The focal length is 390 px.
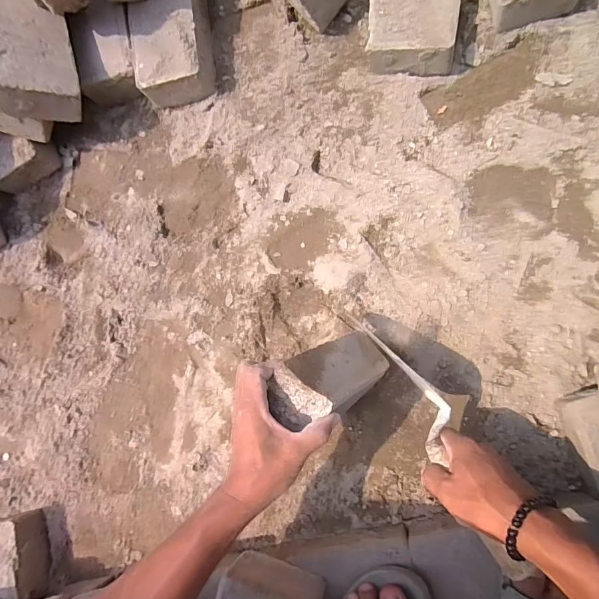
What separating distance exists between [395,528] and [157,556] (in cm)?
27.6

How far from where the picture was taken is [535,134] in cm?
49.4

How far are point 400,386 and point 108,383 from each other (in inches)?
17.83

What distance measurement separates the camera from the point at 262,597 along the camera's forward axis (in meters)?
0.378

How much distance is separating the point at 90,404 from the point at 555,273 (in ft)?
2.303

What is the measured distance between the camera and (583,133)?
0.485m

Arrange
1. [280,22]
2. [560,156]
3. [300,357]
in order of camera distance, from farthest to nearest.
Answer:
1. [280,22]
2. [560,156]
3. [300,357]

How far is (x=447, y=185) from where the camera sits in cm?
50.2

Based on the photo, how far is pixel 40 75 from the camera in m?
0.565

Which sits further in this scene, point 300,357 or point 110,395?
point 110,395

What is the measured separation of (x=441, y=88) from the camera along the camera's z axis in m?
0.548

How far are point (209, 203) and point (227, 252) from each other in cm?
8.8

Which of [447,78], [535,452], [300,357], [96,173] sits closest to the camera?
[300,357]

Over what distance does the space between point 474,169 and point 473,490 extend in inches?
15.95

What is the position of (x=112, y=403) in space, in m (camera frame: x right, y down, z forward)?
(-0.286, 0.165, 0.615)

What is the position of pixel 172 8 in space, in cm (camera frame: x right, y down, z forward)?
(-17.7, -41.3, 59.8)

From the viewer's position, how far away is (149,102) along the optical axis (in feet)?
2.145

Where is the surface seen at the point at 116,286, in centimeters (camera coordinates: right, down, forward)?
(-28.8, -1.8, 64.6)

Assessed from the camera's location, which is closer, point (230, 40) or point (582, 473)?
point (582, 473)

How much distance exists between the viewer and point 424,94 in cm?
54.9

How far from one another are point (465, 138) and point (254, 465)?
0.483 metres

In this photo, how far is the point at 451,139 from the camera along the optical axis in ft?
1.716

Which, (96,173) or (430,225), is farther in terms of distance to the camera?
(96,173)
